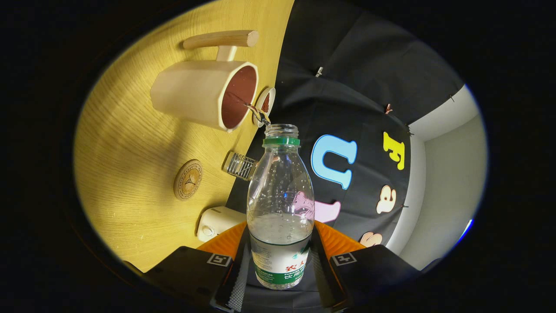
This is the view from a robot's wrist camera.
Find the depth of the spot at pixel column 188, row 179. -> 24.4cm, roughly.
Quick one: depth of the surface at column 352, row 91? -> That's 95.9cm.
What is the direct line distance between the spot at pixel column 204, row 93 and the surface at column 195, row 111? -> 1.9cm
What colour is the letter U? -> The letter U is light blue.
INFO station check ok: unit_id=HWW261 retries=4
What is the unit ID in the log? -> HWW261
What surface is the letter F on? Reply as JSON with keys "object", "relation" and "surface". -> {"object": "letter F", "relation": "on", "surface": "black cloth"}
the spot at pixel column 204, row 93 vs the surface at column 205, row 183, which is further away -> The more distant is the surface at column 205, row 183.
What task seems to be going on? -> The gripper seems to be handling a clear plastic bottle near a pitcher, perhaps for pouring.
